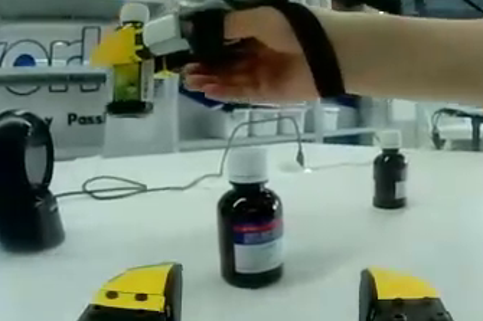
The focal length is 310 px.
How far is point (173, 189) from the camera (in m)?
0.557
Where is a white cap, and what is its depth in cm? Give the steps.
Location: (245, 160)
Edge pixels: (228, 165), (266, 165)
Size in pixels = 266 - 228 = 38 px
Actual size ≈ 2.8 cm
Distance from the camera = focal length × actual size / size in pixels = 310 × 2.8 / 38 = 22.8 cm
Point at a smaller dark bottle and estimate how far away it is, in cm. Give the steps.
Location: (248, 208)
Edge pixels: (248, 147), (252, 287)
Size in pixels = √((252 - 248)² + (287 - 147)²) = 140 px
Actual size ≈ 10.7 cm
Distance from the camera = focal length × actual size / size in pixels = 310 × 10.7 / 140 = 23.7 cm
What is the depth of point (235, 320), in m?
0.178
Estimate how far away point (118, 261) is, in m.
0.254
